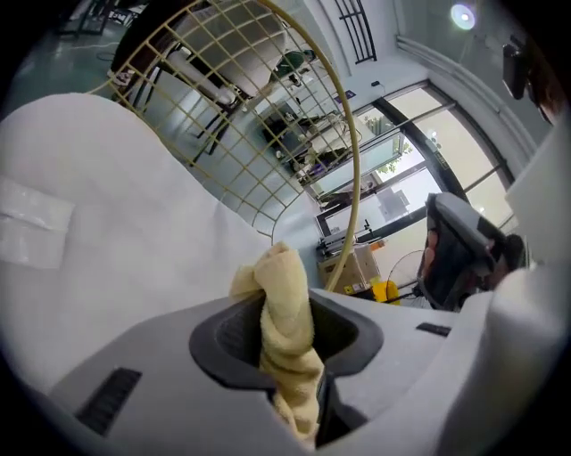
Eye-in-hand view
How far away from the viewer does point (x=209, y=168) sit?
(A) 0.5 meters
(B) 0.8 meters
(B) 0.8 meters
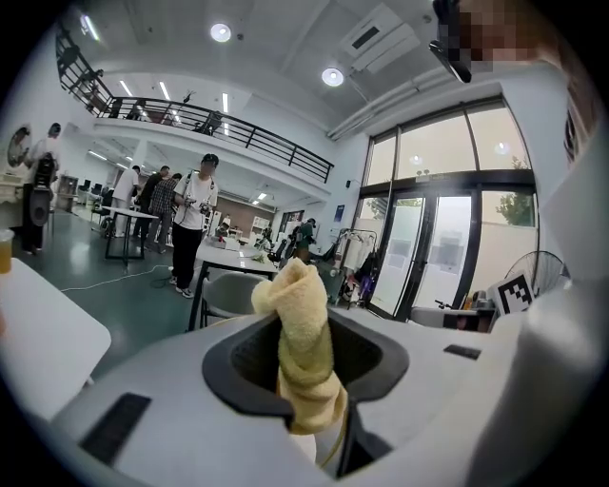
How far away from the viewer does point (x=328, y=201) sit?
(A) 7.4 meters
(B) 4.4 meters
(B) 4.4 meters
